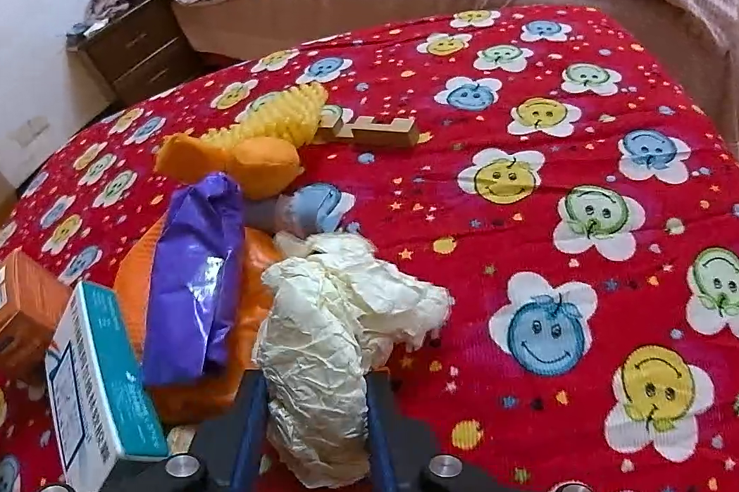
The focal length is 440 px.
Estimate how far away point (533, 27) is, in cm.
24.2
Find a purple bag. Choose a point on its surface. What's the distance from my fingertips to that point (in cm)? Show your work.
Where the fingertips would meet: at (322, 391), depth ≈ 12.9 cm
Purple bag: at (196, 261), depth ≈ 14.4 cm
Ahead = object depth - fingertip depth = 14.4 - 12.9 = 1.5 cm
Right of the fingertips ≈ -4.2 cm
Down from the fingertips ≈ -4.0 cm
Total distance = √(ahead² + right² + down²) = √(1.5² + (-4.2)² + (-4.0)²) = 6.0 cm
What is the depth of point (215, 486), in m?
0.075
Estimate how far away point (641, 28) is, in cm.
43.3
